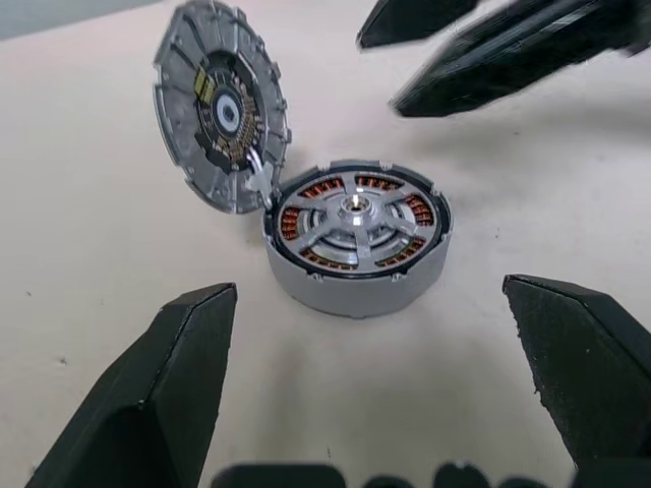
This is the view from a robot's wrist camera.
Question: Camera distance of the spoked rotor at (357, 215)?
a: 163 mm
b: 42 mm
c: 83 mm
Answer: a: 163 mm

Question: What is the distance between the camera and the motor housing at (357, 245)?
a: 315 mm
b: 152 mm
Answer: b: 152 mm

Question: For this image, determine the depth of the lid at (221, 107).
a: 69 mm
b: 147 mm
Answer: b: 147 mm

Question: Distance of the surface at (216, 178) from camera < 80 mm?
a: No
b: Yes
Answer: a: No

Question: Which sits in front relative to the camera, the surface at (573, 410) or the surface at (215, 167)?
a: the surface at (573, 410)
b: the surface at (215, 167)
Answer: a: the surface at (573, 410)

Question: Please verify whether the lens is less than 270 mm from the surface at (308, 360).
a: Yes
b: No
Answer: a: Yes

